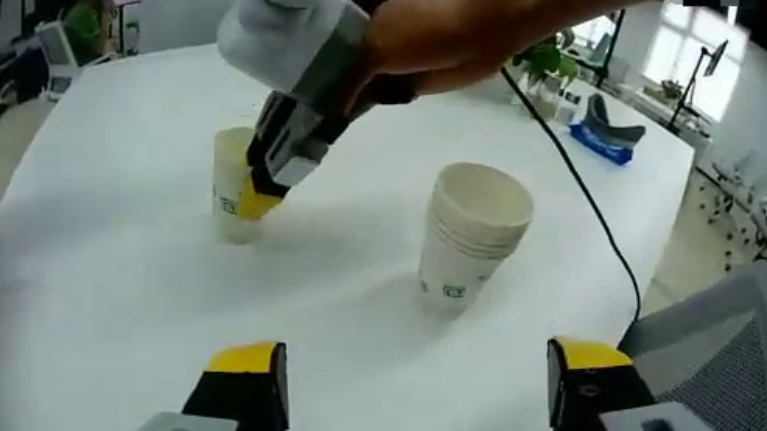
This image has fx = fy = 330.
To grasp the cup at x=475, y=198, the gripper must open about 6.2 cm.
